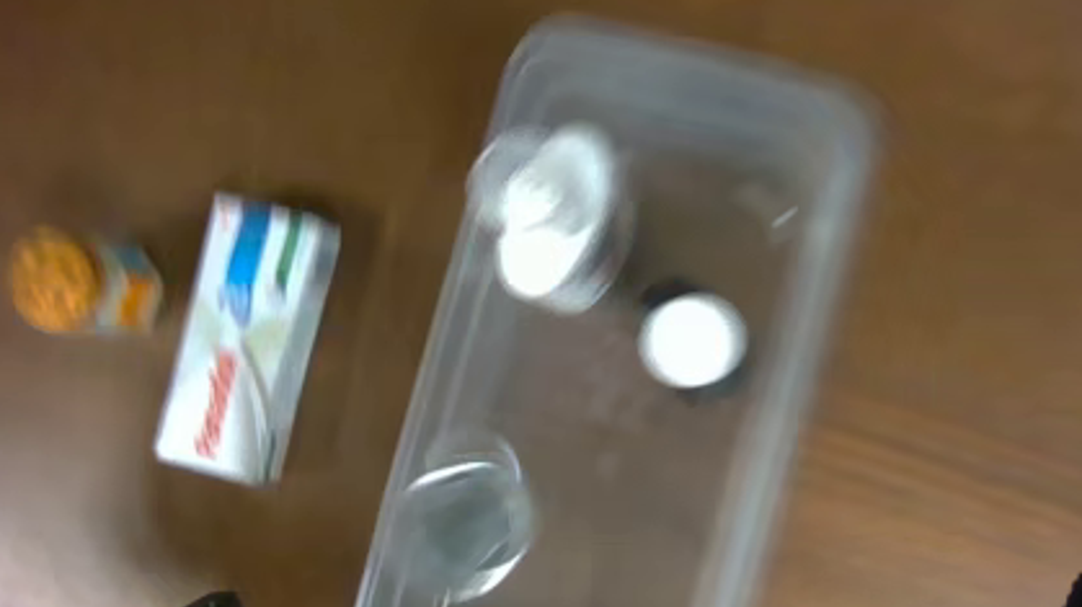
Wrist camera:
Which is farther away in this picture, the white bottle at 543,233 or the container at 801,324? I'd go with the container.
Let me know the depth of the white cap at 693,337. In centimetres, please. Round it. Roughly 27cm from the viewpoint.
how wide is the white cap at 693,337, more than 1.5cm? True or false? true
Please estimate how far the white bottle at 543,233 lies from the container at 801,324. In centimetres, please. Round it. My estimate is 15cm.
